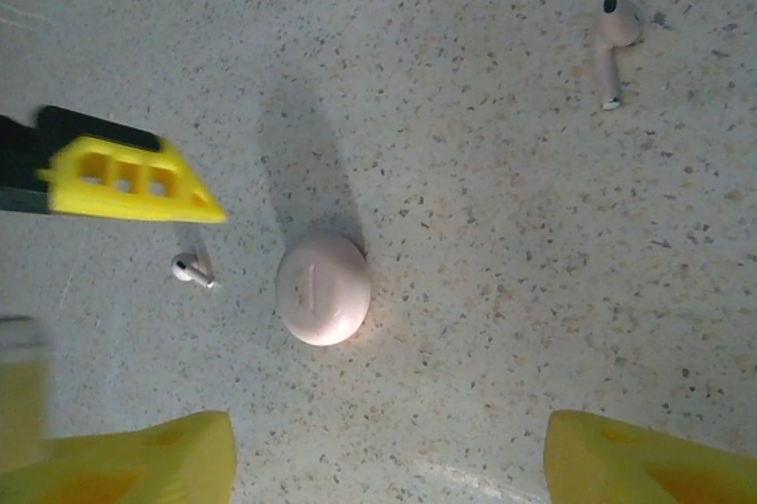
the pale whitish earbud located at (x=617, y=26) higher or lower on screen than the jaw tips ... higher
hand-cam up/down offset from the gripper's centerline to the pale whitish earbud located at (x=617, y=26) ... up 6.2 centimetres
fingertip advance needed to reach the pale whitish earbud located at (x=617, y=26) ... 9.7 centimetres
